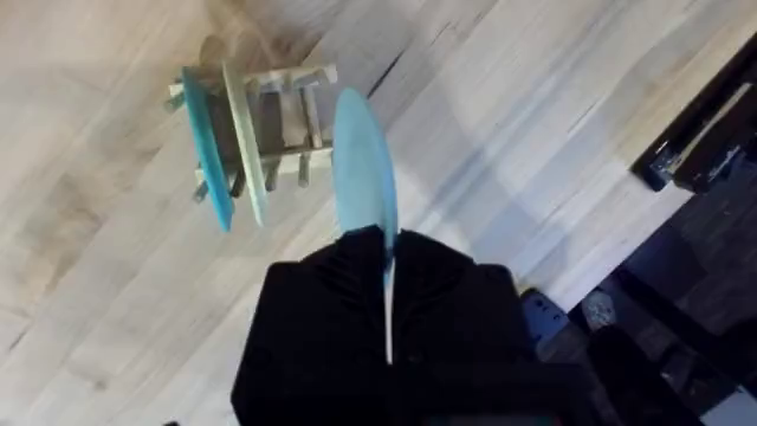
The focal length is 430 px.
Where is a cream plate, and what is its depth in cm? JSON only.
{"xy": [243, 141], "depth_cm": 24.5}
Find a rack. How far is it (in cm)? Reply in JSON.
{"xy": [284, 130], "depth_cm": 36.5}
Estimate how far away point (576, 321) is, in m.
1.76
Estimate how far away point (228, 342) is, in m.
0.44
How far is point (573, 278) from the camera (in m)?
0.49
